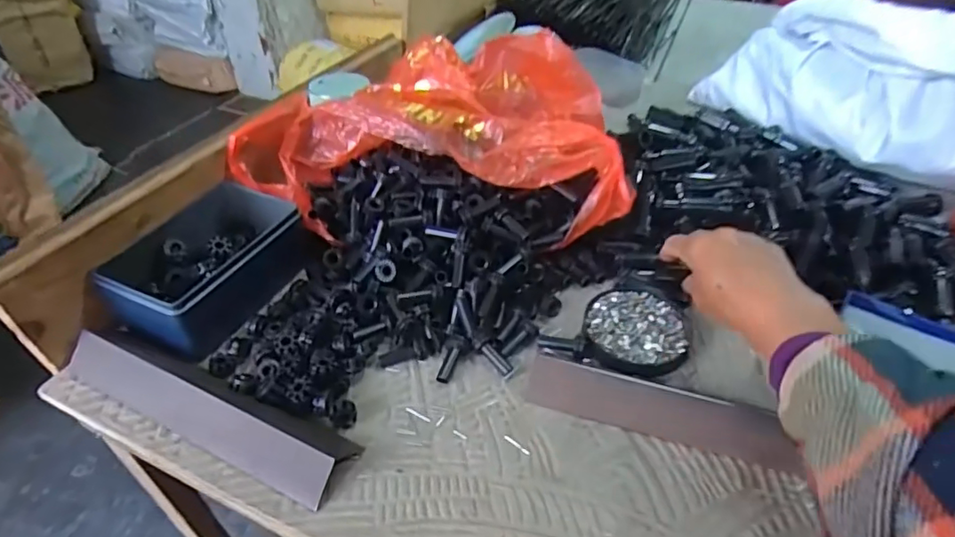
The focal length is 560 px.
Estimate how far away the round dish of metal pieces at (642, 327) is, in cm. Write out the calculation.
Edge pixels: (581, 333), (689, 333)
Actual size ≈ 8.7 cm
Size in the image = 689 − 581 = 108 px
Depth = focal length × actual size / size in the image = 560 × 8.7 / 108 = 45.1 cm
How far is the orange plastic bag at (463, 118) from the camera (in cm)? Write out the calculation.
Edge pixels: (226, 166), (619, 145)
Actual size ≈ 36.7 cm
Size in the image = √((619 − 226)² + (166 − 145)²) = 394 px
Depth = focal length × actual size / size in the image = 560 × 36.7 / 394 = 52.2 cm
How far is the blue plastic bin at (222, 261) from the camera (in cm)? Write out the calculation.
Edge pixels: (126, 329), (291, 204)
Actual size ≈ 17.8 cm
Size in the image = √((291 − 126)² + (329 − 204)²) = 207 px
Depth = focal length × actual size / size in the image = 560 × 17.8 / 207 = 48.2 cm
